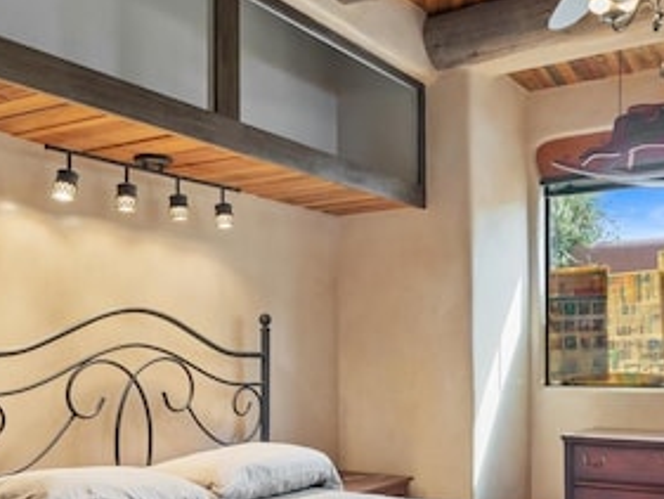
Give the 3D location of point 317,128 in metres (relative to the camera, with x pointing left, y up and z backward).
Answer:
(0.06, 0.55, -3.87)

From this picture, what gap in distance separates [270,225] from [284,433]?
0.96 metres

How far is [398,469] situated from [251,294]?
111cm

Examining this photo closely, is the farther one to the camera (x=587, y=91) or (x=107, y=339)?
(x=587, y=91)

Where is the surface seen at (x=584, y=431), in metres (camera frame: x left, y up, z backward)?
(-1.27, -0.91, -3.83)

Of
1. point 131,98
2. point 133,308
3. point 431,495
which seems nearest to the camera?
point 131,98

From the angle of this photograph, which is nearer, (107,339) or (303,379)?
(107,339)

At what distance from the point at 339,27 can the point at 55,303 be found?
1562 millimetres

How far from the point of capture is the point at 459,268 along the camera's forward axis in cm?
369

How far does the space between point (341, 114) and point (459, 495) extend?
75.4 inches

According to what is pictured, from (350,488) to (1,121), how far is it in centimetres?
194

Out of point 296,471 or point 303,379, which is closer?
point 296,471

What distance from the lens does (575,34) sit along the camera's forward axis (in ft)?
11.2

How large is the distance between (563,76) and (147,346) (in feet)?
8.13

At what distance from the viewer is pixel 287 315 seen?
3741mm

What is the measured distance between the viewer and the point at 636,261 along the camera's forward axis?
397 cm

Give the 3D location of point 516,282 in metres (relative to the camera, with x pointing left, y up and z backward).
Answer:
(-0.96, -0.18, -4.09)

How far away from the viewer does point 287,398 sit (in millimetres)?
3691

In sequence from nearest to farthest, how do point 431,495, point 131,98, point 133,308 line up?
point 131,98 → point 133,308 → point 431,495

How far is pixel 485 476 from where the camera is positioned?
3.61 meters

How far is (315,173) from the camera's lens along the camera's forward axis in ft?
10.4

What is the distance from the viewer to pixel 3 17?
2478 millimetres

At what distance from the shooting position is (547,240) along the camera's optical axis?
4.22 m
